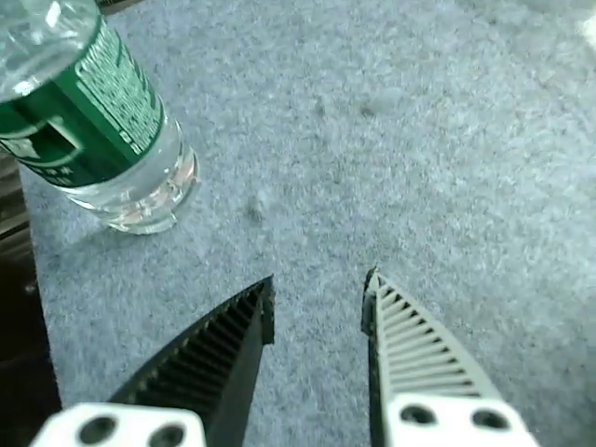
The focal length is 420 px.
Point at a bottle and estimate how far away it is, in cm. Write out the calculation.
Pixel: (103, 122)
Edges: (17, 160), (145, 73)
Size in pixels = √((145 - 17)² + (160 - 73)²) = 155 px
Physical size ≈ 5.8 cm
Distance = focal length · physical size / size in pixels = 420 · 5.8 / 155 = 15.7 cm
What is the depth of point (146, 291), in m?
0.218
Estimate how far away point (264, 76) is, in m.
0.270
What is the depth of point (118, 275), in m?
0.224
